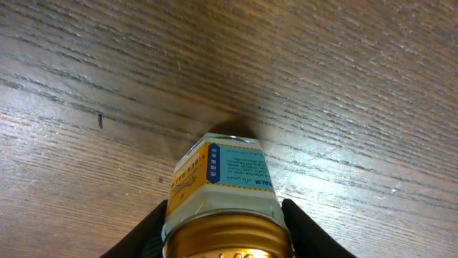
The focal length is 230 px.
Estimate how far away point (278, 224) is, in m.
0.068
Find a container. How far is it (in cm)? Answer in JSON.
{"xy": [225, 223], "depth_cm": 6.4}
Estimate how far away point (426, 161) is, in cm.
11.1
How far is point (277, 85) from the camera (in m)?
0.088
